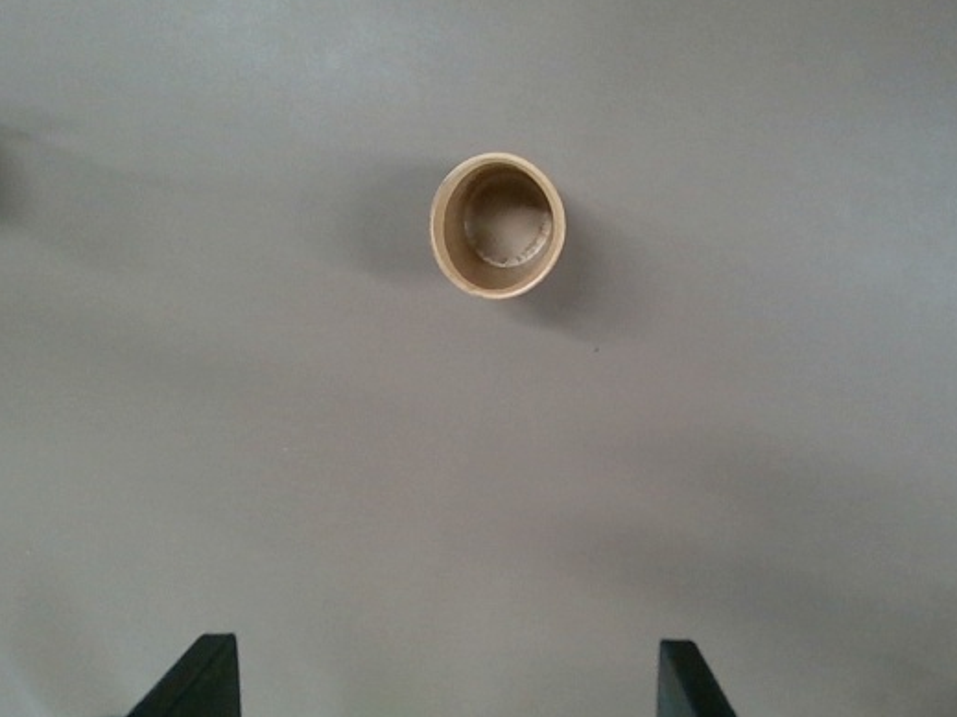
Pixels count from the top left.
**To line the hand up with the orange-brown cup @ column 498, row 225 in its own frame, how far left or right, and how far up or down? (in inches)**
You'd move 0.5 inches right and 5.6 inches up.

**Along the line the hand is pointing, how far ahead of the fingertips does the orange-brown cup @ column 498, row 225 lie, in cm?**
38.5 centimetres or so.

